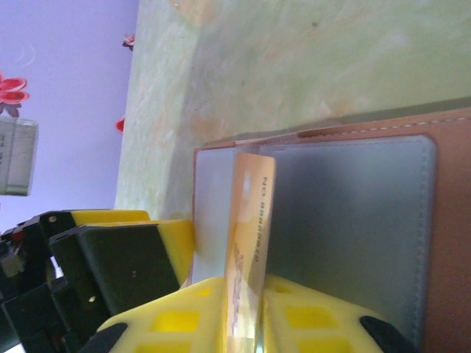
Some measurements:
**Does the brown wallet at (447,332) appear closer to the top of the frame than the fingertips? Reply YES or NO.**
NO.

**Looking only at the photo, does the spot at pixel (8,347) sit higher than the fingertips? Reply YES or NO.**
NO.

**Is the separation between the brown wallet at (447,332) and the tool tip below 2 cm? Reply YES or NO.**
NO.

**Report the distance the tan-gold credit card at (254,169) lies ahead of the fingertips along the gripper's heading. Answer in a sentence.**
Projected onto the approach axis, the distance from the fingertips to the tan-gold credit card at (254,169) comes to 1.0 cm.

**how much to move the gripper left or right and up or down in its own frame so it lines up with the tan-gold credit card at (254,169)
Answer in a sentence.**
To center the tan-gold credit card at (254,169) on the tool axis, the gripper moves 0.3 cm to the right and 3.8 cm up.

